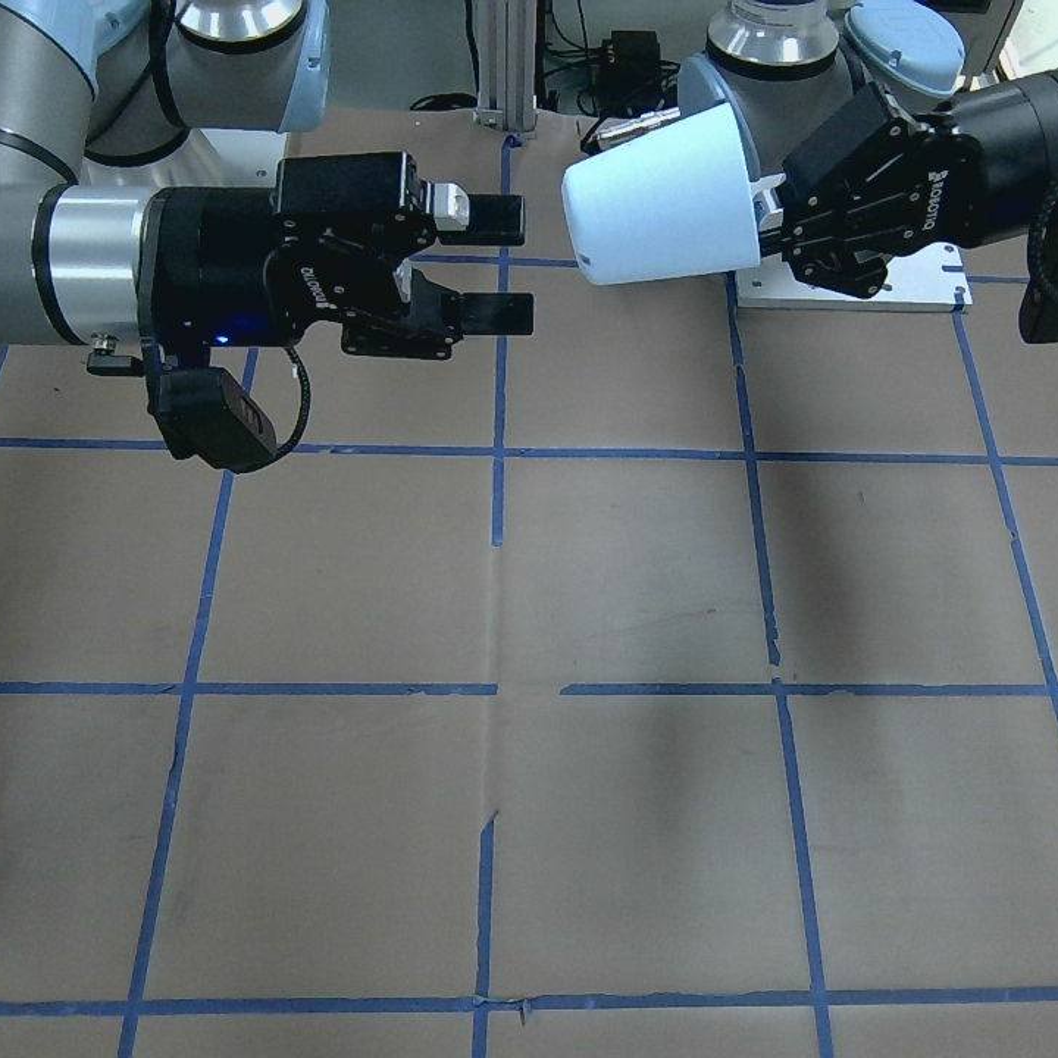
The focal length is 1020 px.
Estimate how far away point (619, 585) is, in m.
0.906
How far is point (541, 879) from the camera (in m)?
0.776
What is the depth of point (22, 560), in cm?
89.6
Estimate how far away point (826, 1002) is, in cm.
74.4
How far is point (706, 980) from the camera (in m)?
0.748
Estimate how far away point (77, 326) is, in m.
0.482
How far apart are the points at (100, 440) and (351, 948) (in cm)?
52.1
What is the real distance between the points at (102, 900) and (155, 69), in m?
0.701
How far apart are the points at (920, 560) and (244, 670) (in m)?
0.603
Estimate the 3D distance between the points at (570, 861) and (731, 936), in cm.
13.1
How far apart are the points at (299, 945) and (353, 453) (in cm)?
43.3
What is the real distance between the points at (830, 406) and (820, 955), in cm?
51.7
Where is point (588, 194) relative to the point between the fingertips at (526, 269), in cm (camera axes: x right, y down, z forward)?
3.0, -3.0, -2.1
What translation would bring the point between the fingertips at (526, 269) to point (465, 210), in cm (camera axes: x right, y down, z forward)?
-2.4, -1.1, -5.4
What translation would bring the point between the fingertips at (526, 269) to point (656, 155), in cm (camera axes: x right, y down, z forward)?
6.1, -4.5, -2.9
